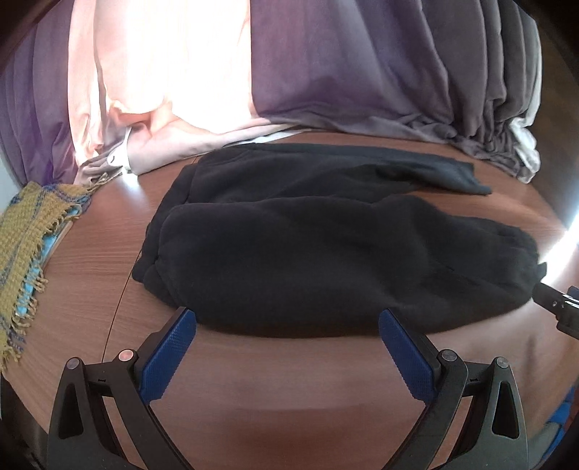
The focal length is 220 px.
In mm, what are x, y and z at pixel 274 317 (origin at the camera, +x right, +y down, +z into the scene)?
(-10, 56, 162)

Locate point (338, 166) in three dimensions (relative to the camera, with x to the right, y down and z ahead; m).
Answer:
(0.073, -0.113, 0.304)

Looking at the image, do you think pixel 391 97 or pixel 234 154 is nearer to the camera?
pixel 234 154

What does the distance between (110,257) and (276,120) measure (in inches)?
16.49

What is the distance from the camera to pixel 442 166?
1.037ft

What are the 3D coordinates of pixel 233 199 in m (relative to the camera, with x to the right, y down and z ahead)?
(-0.063, -0.052, 0.250)

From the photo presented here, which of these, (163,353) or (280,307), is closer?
(163,353)

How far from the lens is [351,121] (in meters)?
0.455

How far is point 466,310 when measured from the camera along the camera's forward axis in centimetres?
15.0

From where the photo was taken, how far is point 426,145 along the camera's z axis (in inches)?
17.11

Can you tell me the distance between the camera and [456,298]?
0.159 m

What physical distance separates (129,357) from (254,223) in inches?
6.01

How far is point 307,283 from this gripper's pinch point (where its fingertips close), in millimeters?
42

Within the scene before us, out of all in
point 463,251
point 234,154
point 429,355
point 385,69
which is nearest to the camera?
point 429,355

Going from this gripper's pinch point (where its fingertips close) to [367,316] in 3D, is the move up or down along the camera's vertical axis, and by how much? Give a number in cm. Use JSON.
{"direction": "down", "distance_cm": 2.0}

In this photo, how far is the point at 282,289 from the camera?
0.550ft

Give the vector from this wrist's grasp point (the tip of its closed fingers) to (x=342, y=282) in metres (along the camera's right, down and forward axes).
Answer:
(0.044, -0.004, 0.038)

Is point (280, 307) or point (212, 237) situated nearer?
point (280, 307)

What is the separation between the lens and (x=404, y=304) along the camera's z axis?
6.18 inches

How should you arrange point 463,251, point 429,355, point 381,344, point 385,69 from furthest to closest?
point 385,69
point 463,251
point 381,344
point 429,355

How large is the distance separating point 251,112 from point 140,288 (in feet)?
1.427

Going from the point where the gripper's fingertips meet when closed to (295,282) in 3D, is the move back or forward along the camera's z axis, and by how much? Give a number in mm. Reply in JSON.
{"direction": "forward", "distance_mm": 41}

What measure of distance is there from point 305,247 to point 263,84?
40.0 cm

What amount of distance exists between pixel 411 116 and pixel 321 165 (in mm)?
390

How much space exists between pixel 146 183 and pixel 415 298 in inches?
18.87

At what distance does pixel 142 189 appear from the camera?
357 mm

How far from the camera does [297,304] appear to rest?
162mm
